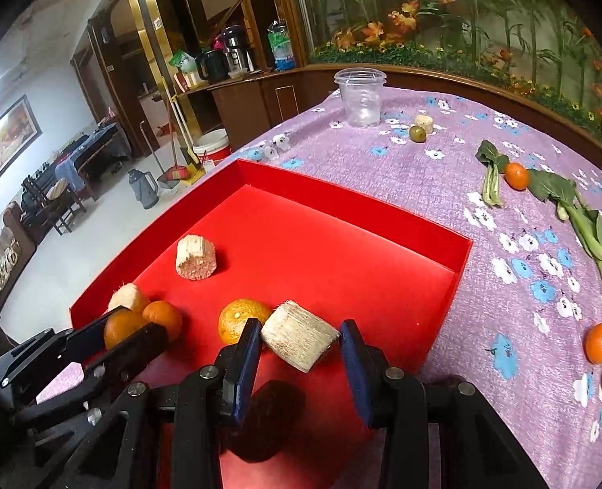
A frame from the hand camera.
point column 227, row 361 camera range: 3.2 in
true distance point column 424, row 232 to point column 367, row 94: 10.0 in
nearer item, point column 424, row 232 vs point column 198, row 188: point column 424, row 232
